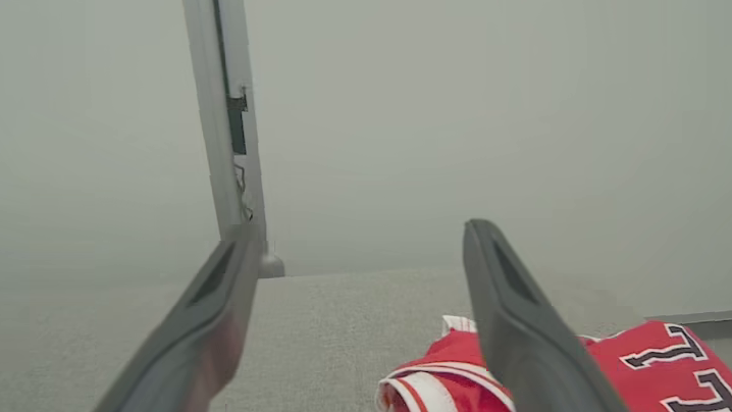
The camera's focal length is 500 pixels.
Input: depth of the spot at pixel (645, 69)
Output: About 72.2 cm
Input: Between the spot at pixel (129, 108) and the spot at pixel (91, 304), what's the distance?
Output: About 33.4 cm
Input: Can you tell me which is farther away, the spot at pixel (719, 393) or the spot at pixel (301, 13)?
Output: The spot at pixel (301, 13)
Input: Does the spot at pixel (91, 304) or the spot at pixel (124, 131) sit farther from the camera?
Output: The spot at pixel (124, 131)
